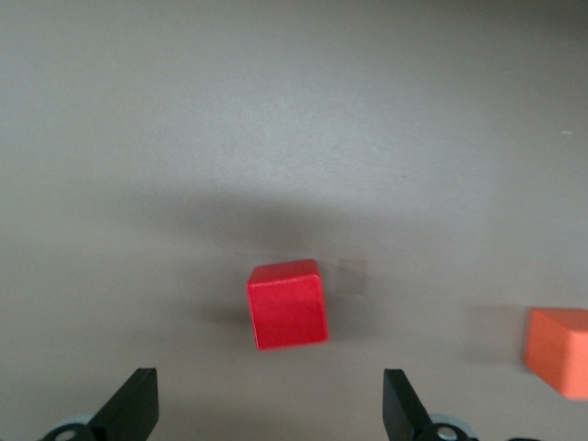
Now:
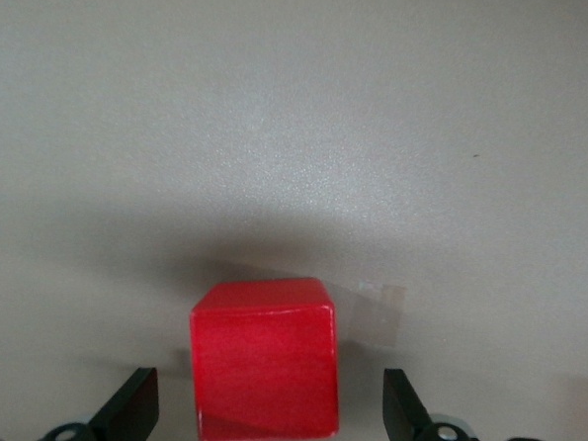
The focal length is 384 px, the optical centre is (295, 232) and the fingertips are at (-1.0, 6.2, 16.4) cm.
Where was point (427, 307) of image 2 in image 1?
[382, 270]
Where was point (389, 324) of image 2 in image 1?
[359, 282]
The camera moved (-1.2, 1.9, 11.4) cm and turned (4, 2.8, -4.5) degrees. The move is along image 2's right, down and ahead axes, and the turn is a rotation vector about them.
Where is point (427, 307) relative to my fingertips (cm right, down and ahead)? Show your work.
In image 1: (382, 270)
Lens distortion: small
With the camera's turn undone = (382, 270) rotated by (-4, -2.8, 4.5) degrees = (359, 303)
Parallax in x = 359 - 427 = -68 px
Pixels from centre = 359 - 295 = 64 px
Depth = (focal length * move right - pixels from centre * move ahead) / parallax = (384 * (-1.2) - 64 * 11.4) / (-68) = (-460.8 - 729.6) / (-68) = -1190.4 / (-68) = 17.5 cm
Right of the camera = (x - centre x) * depth / focal length = (427 - 295) * 17.5 / 384 = 6.0 cm
Down from the camera = (y - centre y) * depth / focal length = (307 - 232) * 17.5 / 384 = 3.4 cm
Offset = (right, down, depth) - fingertips = (6.0, 3.4, 17.5) - (-1.0, 6.2, 16.4) = (7.0, -2.8, 1.1) cm
Between the fingers? no
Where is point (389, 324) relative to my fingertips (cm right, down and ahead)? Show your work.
In image 1: (359, 282)
Lens distortion: small
With the camera's turn undone = (359, 282) rotated by (-4, -2.8, 4.5) degrees = (335, 313)
Parallax in x = 335 - 389 = -54 px
Pixels from centre = 335 - 295 = 40 px
Depth = (focal length * move right - pixels from centre * move ahead) / parallax = (384 * (-1.2) - 40 * 11.4) / (-54) = (-460.8 - 456) / (-54) = -916.8 / (-54) = 17.0 cm
Right of the camera = (x - centre x) * depth / focal length = (389 - 295) * 17.0 / 384 = 4.2 cm
Down from the camera = (y - centre y) * depth / focal length = (324 - 232) * 17.0 / 384 = 4.1 cm
Offset = (right, down, depth) - fingertips = (4.2, 4.1, 17.0) - (-1.0, 6.2, 16.4) = (5.2, -2.1, 0.6) cm
Between the fingers? no
